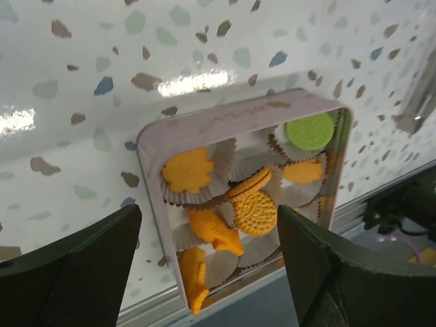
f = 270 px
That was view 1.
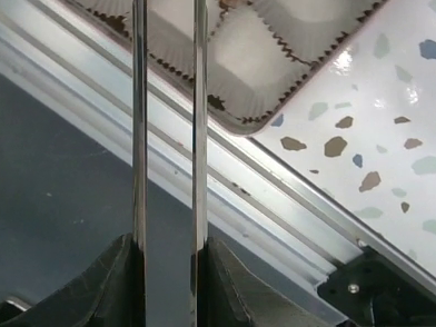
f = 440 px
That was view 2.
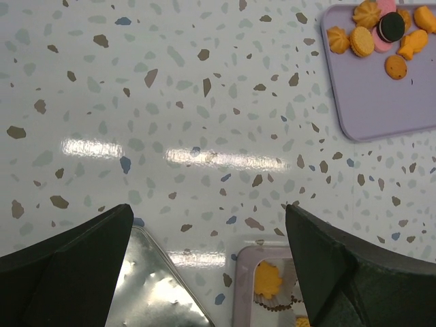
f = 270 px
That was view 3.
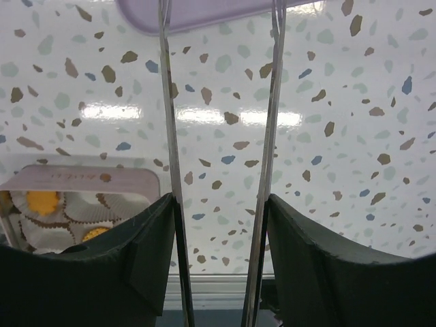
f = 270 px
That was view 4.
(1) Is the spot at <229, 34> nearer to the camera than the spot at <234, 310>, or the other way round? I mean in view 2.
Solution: the spot at <234, 310>
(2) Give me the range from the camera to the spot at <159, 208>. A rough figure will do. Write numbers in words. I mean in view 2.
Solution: four hundred one millimetres
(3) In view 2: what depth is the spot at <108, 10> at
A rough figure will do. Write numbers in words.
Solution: two hundred seventy-nine millimetres
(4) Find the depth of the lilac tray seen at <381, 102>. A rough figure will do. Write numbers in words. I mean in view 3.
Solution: four hundred thirty-eight millimetres
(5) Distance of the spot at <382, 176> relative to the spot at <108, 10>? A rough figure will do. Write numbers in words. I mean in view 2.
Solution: two hundred thirty-one millimetres
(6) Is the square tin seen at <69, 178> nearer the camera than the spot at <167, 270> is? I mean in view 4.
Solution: no
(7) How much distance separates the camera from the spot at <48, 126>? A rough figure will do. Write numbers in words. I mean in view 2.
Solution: three hundred seventy-six millimetres
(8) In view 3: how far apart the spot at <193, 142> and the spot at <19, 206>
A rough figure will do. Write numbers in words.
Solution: two hundred twelve millimetres
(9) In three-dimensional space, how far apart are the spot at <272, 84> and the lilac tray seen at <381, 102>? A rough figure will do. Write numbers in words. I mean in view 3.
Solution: one hundred ninety-eight millimetres
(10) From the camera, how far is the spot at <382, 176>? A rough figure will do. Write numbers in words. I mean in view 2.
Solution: three hundred forty-four millimetres
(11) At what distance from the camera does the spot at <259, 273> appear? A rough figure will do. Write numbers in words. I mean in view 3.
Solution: three hundred forty-one millimetres
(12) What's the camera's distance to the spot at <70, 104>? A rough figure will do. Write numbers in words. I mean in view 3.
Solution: three hundred fifteen millimetres
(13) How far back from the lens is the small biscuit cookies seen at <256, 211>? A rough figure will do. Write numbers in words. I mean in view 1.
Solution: two hundred sixty-nine millimetres
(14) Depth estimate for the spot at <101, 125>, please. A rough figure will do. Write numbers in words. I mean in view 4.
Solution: three hundred twenty-six millimetres
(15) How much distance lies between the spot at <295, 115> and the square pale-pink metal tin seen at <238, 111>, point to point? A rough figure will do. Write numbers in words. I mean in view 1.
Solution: forty-five millimetres
